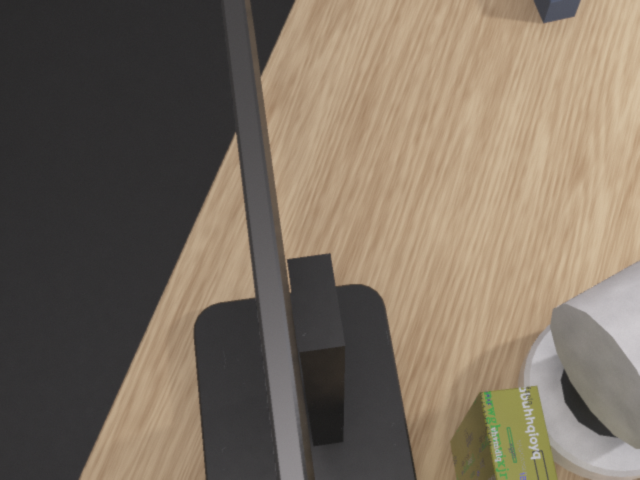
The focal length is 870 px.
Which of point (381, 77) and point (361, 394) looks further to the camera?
point (381, 77)

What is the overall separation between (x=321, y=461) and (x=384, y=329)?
0.410 feet

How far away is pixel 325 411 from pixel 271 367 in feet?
1.229

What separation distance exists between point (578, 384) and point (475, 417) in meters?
0.078

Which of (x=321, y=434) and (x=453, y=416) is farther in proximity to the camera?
(x=453, y=416)

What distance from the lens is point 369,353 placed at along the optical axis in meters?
0.746

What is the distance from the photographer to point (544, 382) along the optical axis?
0.707 m

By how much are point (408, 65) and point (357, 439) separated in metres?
0.381

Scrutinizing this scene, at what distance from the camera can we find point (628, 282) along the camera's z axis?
554 mm

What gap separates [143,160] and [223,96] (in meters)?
0.195

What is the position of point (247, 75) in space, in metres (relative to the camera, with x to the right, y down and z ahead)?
(-0.023, -0.053, 0.280)

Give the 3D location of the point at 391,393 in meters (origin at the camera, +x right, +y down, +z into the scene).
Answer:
(0.060, 0.129, 0.731)

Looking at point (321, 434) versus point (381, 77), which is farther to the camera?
point (381, 77)

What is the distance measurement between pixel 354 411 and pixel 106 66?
114.5 centimetres

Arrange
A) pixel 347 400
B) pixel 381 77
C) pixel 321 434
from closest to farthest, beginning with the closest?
1. pixel 321 434
2. pixel 347 400
3. pixel 381 77

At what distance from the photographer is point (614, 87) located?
861 millimetres

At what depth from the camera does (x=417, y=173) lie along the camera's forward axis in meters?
0.827

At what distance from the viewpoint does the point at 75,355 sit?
1437mm

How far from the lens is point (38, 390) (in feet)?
4.639

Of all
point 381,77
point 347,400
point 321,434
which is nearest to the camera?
point 321,434

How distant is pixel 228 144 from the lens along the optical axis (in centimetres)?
159.3

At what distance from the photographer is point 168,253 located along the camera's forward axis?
1508 mm

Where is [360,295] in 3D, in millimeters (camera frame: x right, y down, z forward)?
(36, 49, 767)
